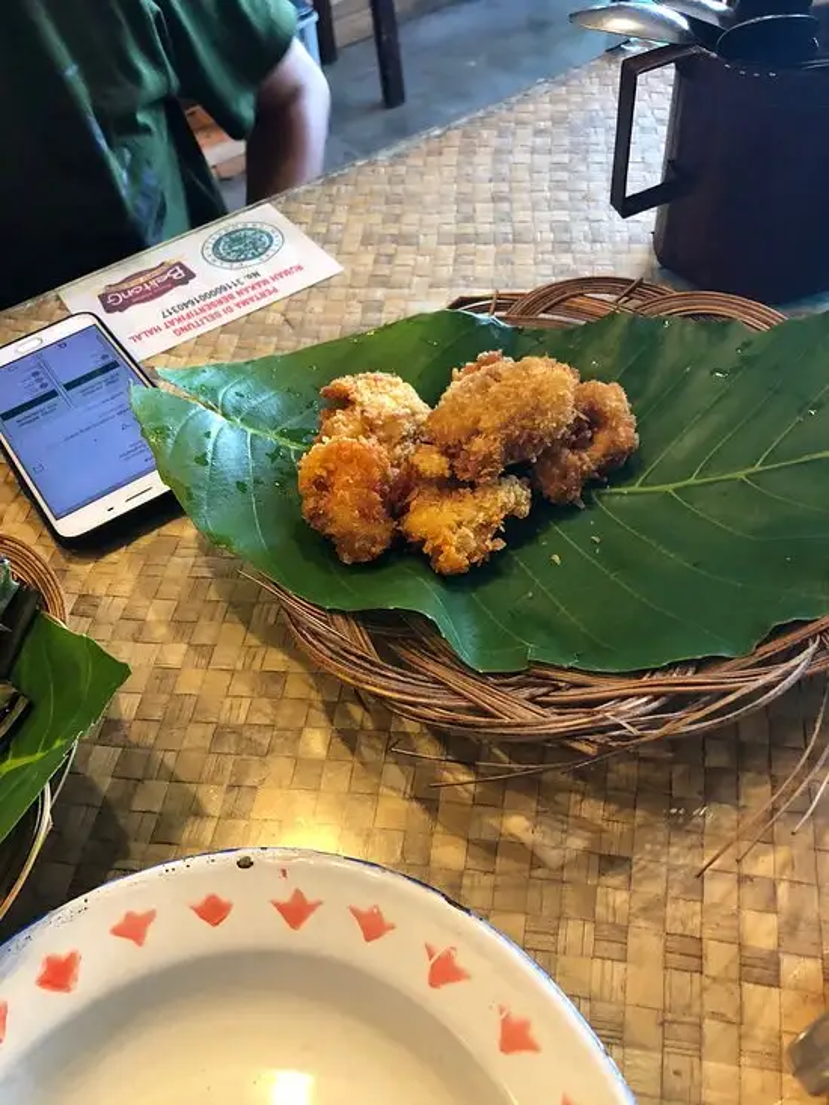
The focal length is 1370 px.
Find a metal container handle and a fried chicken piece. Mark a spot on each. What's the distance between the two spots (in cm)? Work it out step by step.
Metal container handle: pixel (627, 131), depth ≈ 67.6 cm
Fried chicken piece: pixel (501, 413), depth ≈ 60.3 cm
Offset in the image plane ≈ 16.1 cm
Depth offset = 67.6 − 60.3 = 7.3 cm
Total distance = √(offset in the image plane² + depth offset²) = √(16.1² + 7.3²) = 17.7 cm
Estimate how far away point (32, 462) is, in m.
0.688
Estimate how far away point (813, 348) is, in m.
0.624
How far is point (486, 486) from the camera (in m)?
0.607
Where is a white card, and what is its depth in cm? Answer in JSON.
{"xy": [202, 279], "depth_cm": 79.6}
